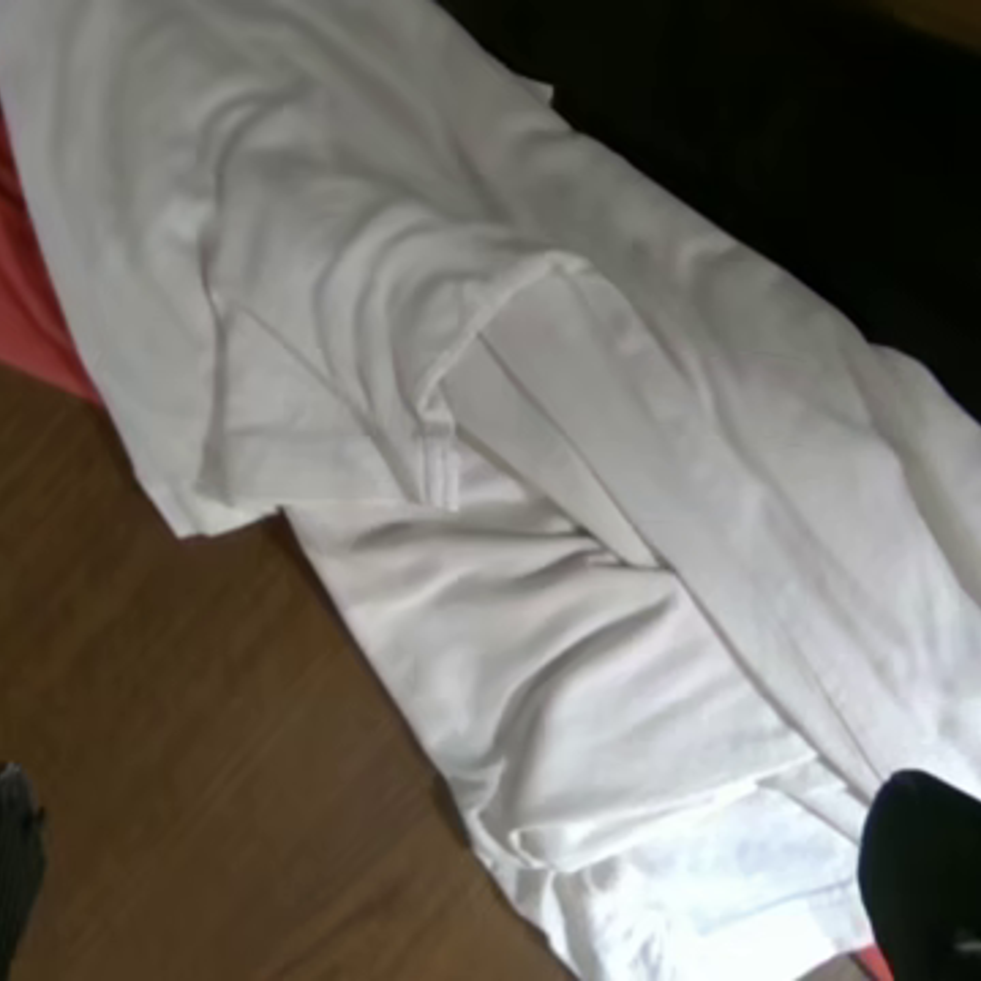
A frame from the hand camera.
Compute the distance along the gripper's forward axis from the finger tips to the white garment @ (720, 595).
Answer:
~0.169 m
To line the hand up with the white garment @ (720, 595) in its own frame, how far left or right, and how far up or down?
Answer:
Right by 0.084 m / down by 0.076 m
